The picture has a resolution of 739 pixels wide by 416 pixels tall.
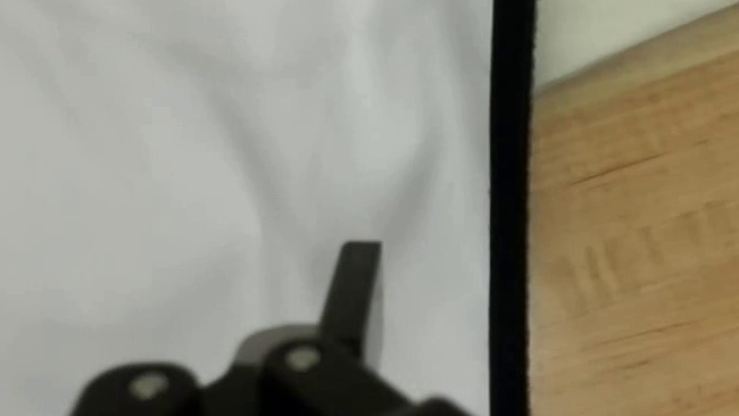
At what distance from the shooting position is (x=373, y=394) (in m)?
0.10

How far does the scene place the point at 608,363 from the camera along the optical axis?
0.32 metres

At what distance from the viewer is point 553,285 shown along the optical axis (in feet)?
1.01

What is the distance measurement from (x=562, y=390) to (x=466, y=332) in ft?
0.15

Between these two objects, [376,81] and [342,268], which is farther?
[376,81]

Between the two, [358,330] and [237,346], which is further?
[237,346]

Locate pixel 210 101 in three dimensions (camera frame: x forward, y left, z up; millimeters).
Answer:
(288, 53, 36)

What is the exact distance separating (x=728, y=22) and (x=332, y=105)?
14.0 centimetres

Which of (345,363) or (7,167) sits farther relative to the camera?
(7,167)

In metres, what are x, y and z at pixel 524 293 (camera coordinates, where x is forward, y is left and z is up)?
(0.306, -0.058, -0.032)

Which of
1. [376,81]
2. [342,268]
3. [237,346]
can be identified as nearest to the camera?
[342,268]

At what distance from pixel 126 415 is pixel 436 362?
0.729ft

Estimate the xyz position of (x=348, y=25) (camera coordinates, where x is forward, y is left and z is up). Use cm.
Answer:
(27.9, 0.7, 6.1)

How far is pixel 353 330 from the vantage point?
12.5 cm

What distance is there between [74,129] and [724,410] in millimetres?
265

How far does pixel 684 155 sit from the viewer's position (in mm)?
292

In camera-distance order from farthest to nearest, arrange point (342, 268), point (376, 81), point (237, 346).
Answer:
point (237, 346) > point (376, 81) > point (342, 268)

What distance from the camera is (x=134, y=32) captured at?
0.925ft

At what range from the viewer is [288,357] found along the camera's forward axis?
0.11 meters

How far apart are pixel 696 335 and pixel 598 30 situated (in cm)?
12.7

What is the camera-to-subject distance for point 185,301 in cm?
30.9

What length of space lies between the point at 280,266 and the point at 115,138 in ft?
0.23

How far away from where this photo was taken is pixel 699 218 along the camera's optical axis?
0.980 ft
